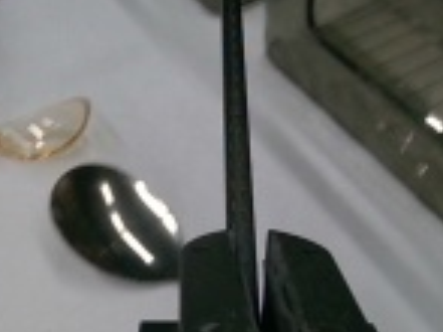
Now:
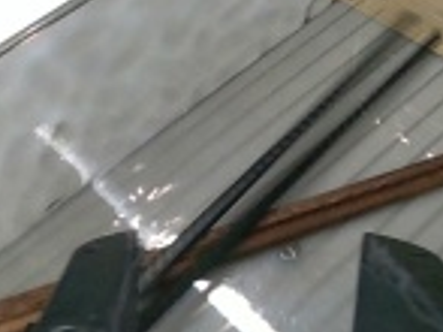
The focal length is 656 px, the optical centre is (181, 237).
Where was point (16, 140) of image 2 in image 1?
out of view
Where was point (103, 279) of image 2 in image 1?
on the gripper
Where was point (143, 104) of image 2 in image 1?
out of view
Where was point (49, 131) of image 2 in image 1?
out of view
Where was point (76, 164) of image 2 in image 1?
out of view
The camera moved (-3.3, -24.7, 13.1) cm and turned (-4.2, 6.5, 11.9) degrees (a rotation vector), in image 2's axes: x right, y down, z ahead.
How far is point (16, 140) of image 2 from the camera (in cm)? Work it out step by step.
Match in image 1: out of view, so can't triangulate
Estimated depth ≈ 21.3 cm
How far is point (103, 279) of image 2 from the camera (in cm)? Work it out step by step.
Match in image 1: it moves with the camera, so can't triangulate
Estimated depth ≈ 8.9 cm
